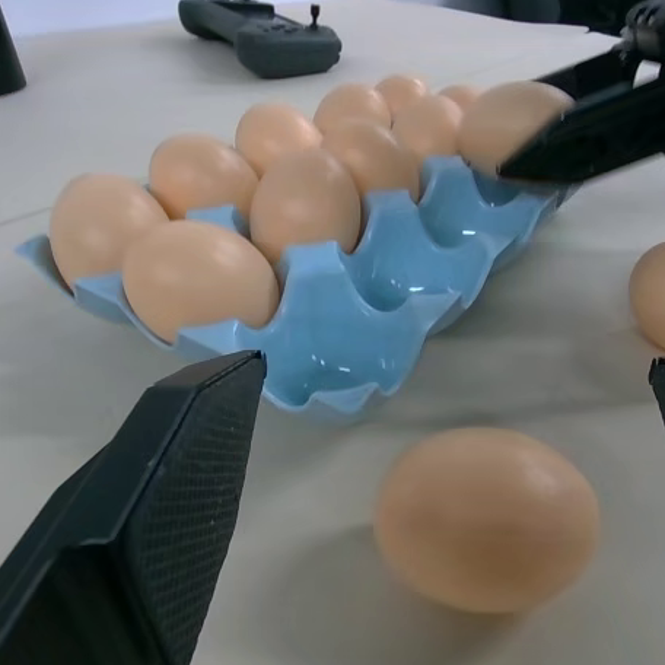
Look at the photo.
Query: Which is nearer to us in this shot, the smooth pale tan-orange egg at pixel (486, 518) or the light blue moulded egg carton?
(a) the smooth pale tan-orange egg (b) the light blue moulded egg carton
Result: a
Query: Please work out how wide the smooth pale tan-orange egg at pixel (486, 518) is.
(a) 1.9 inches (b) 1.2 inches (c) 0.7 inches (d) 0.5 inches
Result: a
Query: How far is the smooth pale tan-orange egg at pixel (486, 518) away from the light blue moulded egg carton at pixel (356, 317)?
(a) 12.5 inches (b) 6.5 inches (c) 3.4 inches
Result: c
